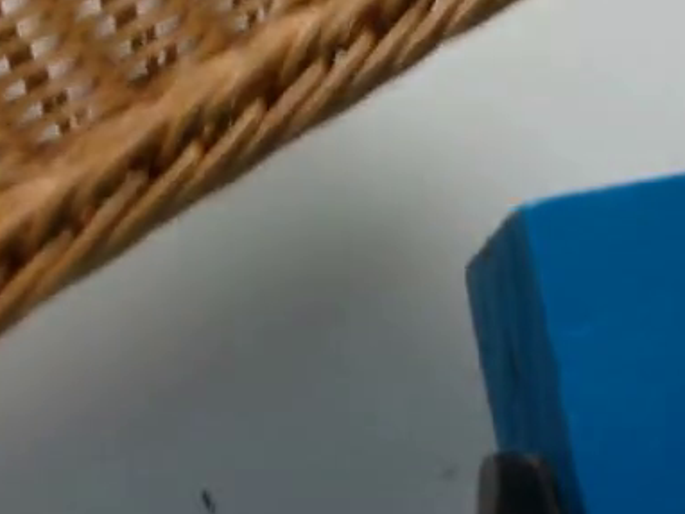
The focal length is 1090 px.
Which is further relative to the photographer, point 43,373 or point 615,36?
point 615,36

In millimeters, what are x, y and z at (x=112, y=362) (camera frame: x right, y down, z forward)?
(-70, 32, 338)

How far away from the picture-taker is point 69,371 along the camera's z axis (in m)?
0.336

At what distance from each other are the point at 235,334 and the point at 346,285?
0.039 meters

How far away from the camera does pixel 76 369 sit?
1.105 feet

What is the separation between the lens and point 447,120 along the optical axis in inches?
14.61

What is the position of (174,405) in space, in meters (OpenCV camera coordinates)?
(-0.051, 0.046, 0.337)

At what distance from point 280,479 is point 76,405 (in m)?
0.065

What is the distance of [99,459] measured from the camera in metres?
0.330

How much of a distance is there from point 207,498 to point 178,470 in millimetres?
12

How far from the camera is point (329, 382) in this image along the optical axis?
343 millimetres

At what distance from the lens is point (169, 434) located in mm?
334

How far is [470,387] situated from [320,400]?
4.8cm

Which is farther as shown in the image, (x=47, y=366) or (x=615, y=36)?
(x=615, y=36)

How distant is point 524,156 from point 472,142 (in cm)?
1.8

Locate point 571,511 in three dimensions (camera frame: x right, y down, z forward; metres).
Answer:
(0.021, 0.024, 0.101)

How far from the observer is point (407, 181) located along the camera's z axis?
0.364 metres

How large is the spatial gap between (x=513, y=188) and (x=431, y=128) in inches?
1.37

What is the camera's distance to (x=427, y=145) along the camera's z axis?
0.368 meters

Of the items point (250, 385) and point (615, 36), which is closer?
point (250, 385)

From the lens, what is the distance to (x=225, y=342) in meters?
0.343
